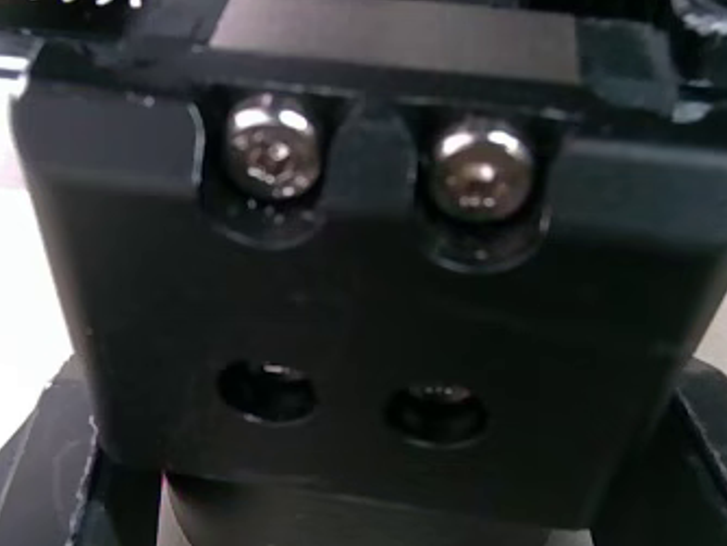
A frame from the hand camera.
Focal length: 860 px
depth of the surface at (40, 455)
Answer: Measured from the camera, the surface at (40, 455) is 2.6 inches away.
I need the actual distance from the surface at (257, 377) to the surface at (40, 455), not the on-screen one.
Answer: The surface at (40, 455) lies at a distance from the surface at (257, 377) of about 0.9 inches.
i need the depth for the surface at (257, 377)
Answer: The estimated depth of the surface at (257, 377) from the camera is 2.2 inches.
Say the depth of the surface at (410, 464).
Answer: Measured from the camera, the surface at (410, 464) is 2.2 inches away.
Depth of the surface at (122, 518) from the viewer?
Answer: The distance from the camera to the surface at (122, 518) is 2.6 inches.
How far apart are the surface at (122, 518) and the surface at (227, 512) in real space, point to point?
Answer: A string stretched from the surface at (122, 518) to the surface at (227, 512) would measure 0.4 inches.
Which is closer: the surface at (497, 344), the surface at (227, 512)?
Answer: Checking the surface at (497, 344) against the surface at (227, 512), the one with less depth is the surface at (497, 344).
